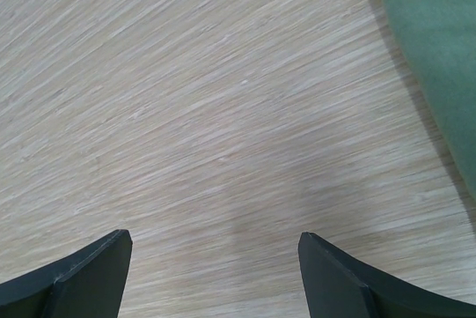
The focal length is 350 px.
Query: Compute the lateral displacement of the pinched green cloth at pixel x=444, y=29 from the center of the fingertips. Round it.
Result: 0.11 metres to the right.
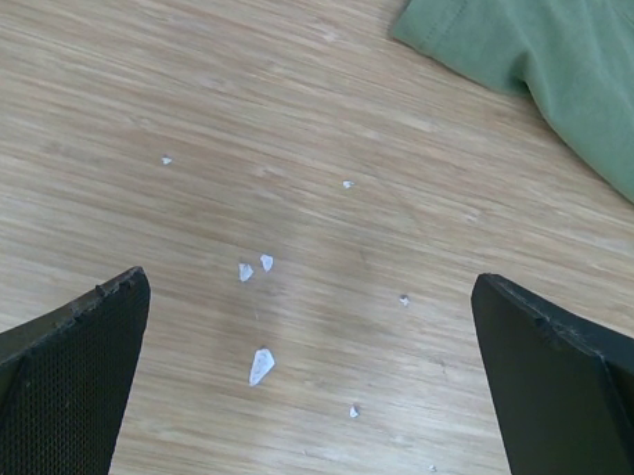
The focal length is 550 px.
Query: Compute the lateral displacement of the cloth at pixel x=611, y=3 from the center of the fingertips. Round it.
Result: 0.16 metres to the right.
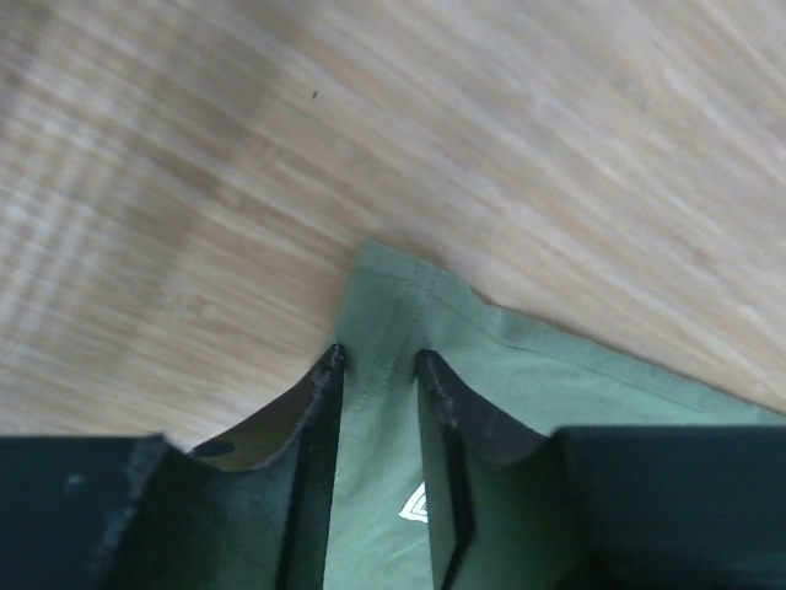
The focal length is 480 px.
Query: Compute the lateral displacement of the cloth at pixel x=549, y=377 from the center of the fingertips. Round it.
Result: 0.06 metres to the right.
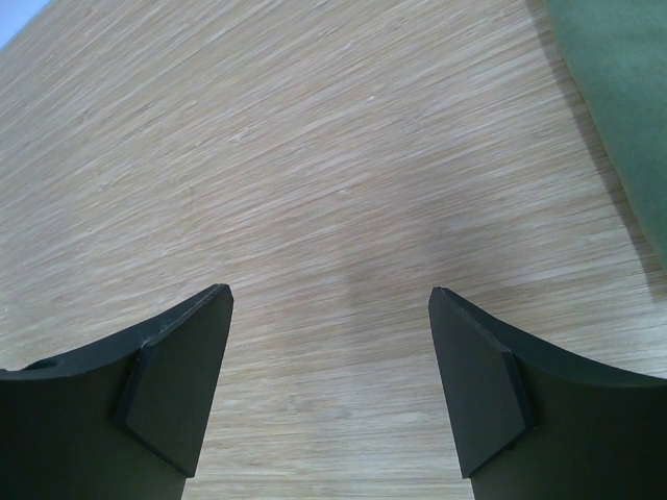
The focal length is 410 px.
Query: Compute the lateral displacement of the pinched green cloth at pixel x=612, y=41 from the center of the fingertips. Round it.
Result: 0.11 metres to the right.
